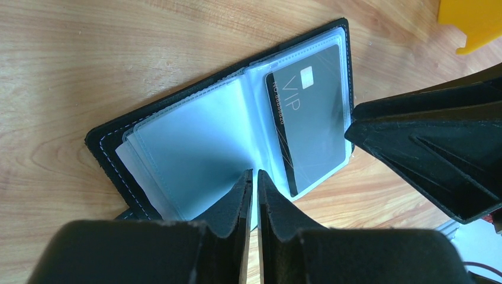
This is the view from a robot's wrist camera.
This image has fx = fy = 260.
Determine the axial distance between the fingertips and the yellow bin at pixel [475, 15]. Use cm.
It's 13.3 centimetres.

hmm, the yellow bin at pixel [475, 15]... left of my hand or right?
It's right for the yellow bin at pixel [475, 15].

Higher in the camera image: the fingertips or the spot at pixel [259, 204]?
In the camera image, the fingertips appear higher than the spot at pixel [259, 204].

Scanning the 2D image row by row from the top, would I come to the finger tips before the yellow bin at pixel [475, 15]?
No.

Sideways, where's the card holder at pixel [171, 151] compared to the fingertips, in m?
I'd say 0.036 metres left.

